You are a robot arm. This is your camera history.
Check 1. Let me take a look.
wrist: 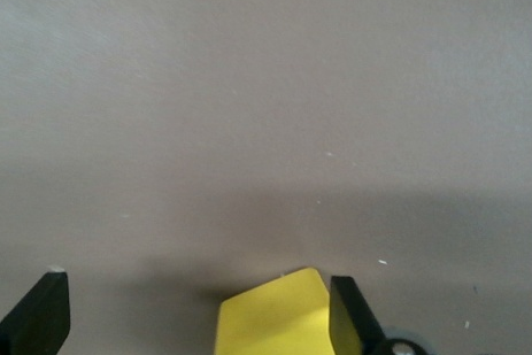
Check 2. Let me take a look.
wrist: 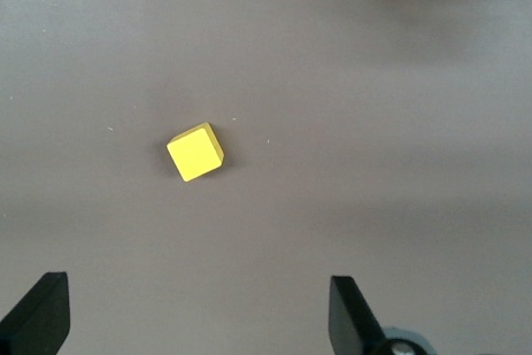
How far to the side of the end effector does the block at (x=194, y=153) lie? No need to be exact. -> 1 inch left
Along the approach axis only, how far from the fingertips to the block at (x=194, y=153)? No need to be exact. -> Approximately 14 inches
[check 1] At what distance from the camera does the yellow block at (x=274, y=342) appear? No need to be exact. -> Approximately 6 inches
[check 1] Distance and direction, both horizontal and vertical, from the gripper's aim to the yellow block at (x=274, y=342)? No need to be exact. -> 1 inch right, 1 inch down
